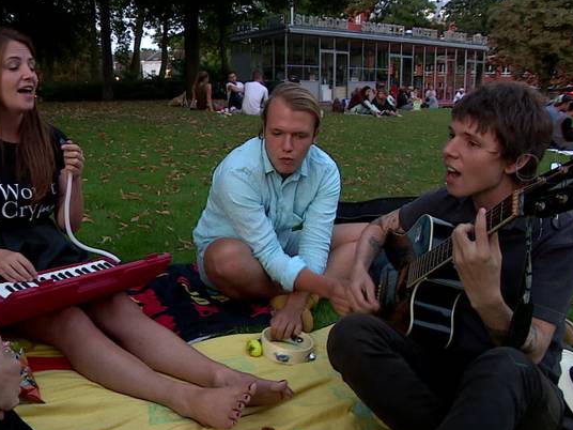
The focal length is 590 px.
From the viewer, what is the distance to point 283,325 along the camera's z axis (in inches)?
127

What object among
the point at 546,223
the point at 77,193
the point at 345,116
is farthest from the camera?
the point at 345,116

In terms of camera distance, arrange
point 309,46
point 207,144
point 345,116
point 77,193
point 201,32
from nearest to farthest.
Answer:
point 77,193, point 207,144, point 345,116, point 309,46, point 201,32

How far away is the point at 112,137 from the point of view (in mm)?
11629

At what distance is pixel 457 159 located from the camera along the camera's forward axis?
2405mm

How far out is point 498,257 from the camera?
2060 mm

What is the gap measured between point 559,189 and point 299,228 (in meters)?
2.11

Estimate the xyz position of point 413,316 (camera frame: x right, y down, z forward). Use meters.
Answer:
(0.51, 0.41, 2.42)

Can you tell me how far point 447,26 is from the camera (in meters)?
57.1

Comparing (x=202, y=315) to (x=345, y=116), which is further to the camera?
(x=345, y=116)

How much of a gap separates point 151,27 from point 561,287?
35.5 m

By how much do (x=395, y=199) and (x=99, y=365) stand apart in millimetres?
3347

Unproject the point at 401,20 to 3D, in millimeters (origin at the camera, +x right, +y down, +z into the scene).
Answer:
(10202, -17283, 52610)

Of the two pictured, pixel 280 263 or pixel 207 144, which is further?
pixel 207 144

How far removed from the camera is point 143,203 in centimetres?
669

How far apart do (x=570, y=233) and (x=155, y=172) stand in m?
6.96

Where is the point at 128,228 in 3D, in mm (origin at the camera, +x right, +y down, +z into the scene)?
(-1574, 133, 5784)

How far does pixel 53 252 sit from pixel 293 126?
4.83 feet

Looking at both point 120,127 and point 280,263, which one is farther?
point 120,127

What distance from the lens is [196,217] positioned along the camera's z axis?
6.26 metres

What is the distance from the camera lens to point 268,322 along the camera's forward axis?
3759 mm

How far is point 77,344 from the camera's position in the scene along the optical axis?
2.69 m

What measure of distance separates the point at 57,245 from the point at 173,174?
532 centimetres
